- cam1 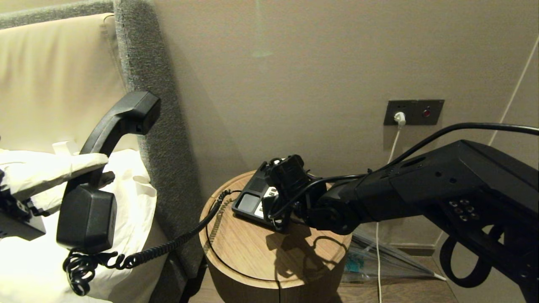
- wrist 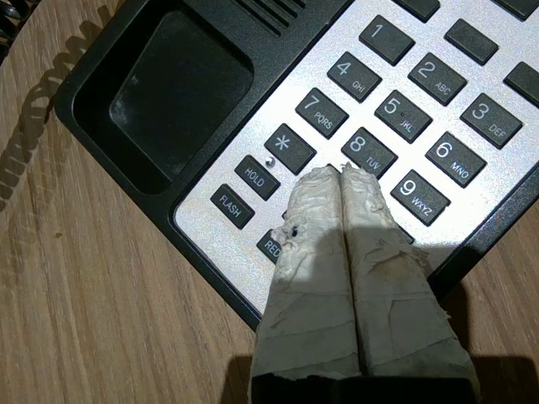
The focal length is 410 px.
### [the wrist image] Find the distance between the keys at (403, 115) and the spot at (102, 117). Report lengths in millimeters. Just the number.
115

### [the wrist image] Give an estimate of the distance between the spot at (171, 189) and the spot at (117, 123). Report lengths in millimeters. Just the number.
45

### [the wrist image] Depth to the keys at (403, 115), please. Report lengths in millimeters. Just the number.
120

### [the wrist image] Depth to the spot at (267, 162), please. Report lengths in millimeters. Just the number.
133

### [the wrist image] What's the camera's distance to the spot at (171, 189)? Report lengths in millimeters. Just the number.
145

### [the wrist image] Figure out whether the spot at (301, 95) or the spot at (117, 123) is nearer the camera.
spot at (301, 95)

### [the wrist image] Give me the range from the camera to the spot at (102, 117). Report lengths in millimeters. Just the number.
167

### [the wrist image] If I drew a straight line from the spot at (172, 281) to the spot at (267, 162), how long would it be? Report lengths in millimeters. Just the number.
72

